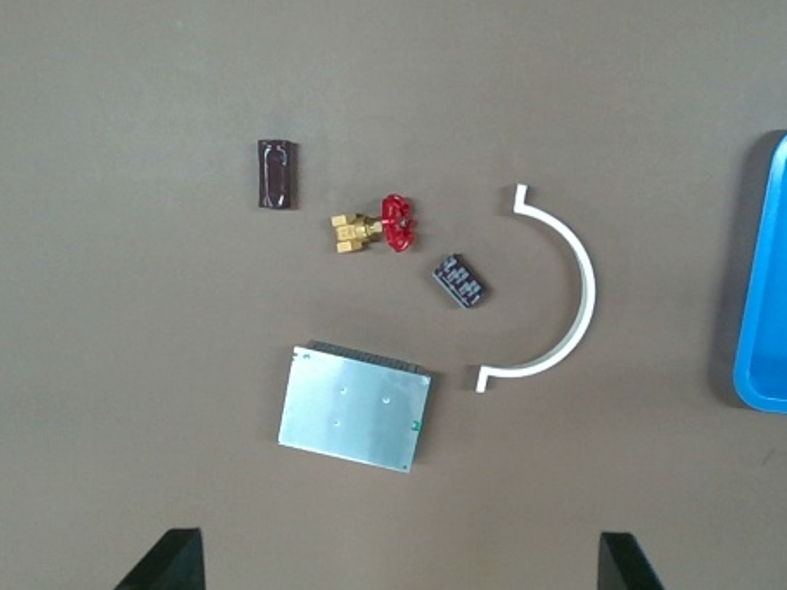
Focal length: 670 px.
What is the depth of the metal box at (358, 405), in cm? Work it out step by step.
Actual size ≈ 13.0 cm
Edge pixels: (287, 390), (422, 420)
Size in the image = √((422 − 287)² + (420 − 390)²) = 138 px
Depth = focal length × actual size / size in the image = 670 × 13.0 / 138 = 63.1 cm
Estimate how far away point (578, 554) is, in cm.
69.2
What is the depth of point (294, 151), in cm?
62.9
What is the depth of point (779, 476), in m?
0.67
